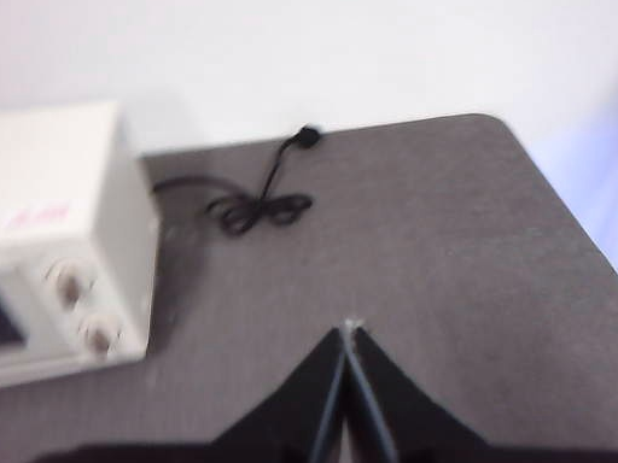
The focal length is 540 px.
Query: what depth is the surface at (170,390) at
In cm, please.
Result: 57.7
Query: depth check: the surface at (394,358) beyond the surface at (535,117)? Yes or no?
Result: no
Query: Need to know if the surface at (252,334) is further from the camera than the surface at (295,145). Yes or no?
Result: no
Query: How far does the camera sit from the surface at (473,30)? In cm, please.
Result: 82.6
Query: what is distance between the surface at (473,30) and the surface at (582,69)
In cm, please.
Result: 22.4
Query: Is the surface at (582,69) less than 200 cm out from the lens? Yes or no?
Result: yes
Query: Estimate the true distance between the surface at (295,145) and the surface at (252,334). In cm, please.
Result: 37.4
